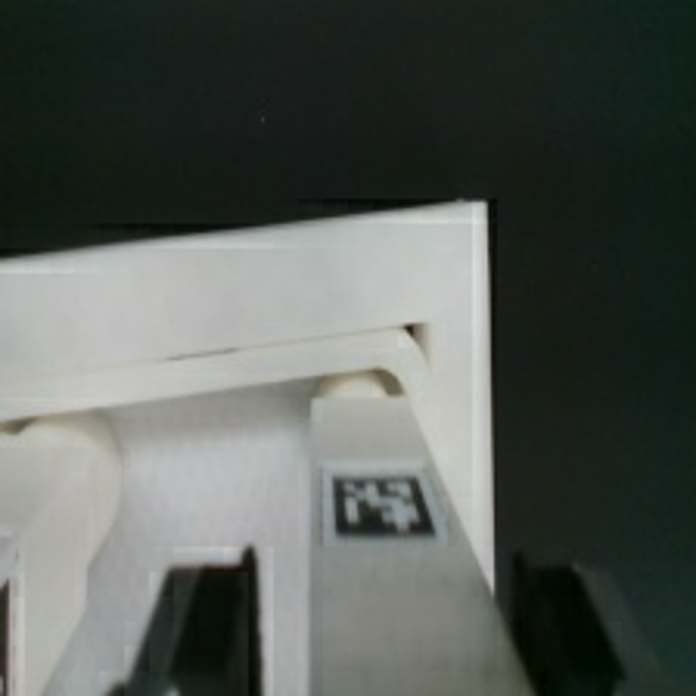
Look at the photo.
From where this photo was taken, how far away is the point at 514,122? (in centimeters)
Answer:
Somewhere near 18.9 cm.
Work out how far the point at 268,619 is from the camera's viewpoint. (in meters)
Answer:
Maybe 0.196 m.
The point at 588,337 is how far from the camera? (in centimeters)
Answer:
It's about 19.9 cm away.
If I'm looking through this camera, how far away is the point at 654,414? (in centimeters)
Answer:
About 20.4 cm from the camera.
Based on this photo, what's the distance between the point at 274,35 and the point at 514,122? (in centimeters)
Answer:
Around 9.2 cm, point to point.
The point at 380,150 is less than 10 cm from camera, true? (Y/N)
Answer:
N
